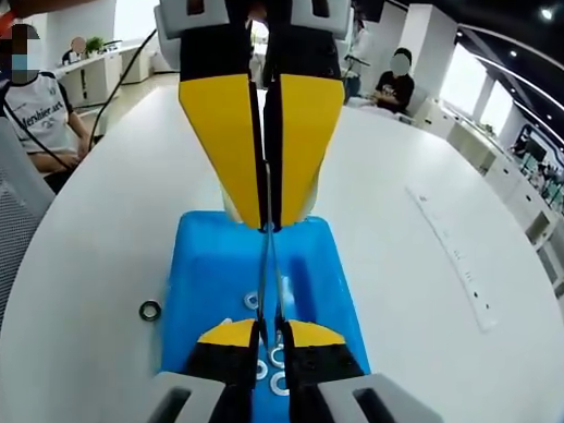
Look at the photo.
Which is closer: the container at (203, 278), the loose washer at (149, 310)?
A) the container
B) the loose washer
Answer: B
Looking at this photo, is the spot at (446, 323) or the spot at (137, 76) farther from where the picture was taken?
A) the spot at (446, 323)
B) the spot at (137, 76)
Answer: B
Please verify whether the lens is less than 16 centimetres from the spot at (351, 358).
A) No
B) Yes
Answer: B
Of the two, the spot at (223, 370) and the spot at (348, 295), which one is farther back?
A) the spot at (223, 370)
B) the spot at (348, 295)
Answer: B
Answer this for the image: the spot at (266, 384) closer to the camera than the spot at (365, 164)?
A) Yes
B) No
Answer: A
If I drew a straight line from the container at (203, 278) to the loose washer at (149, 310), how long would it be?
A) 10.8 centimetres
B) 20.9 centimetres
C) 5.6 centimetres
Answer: C
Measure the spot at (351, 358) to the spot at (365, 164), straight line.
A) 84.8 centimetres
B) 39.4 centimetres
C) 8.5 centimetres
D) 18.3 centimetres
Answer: B
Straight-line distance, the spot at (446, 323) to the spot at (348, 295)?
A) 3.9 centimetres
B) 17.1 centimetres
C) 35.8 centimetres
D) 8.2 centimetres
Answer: B
